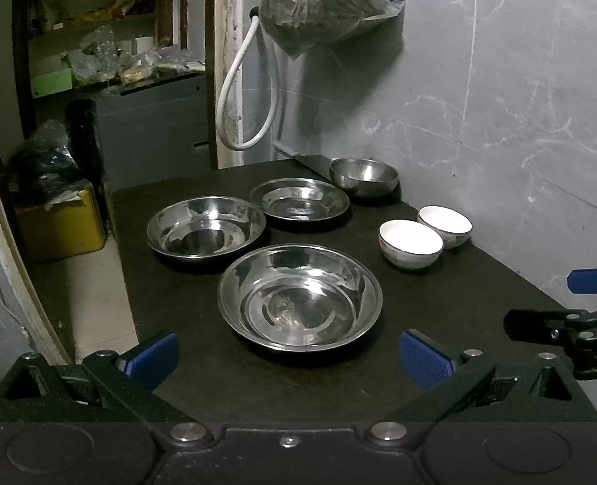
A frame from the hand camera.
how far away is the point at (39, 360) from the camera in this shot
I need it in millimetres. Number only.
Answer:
73
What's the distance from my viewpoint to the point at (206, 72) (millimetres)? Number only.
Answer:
939
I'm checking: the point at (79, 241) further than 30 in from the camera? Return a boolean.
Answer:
True
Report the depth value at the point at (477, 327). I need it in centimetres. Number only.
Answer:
34.5
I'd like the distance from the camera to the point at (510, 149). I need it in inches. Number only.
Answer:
16.1
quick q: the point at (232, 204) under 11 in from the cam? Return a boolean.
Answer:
False
